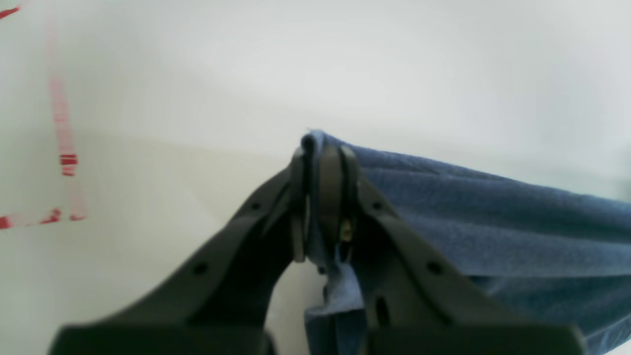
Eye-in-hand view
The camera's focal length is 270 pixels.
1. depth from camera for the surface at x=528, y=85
About 23.7 cm
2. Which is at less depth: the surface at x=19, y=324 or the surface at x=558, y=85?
The surface at x=19, y=324
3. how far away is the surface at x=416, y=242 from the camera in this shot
About 7.1 cm
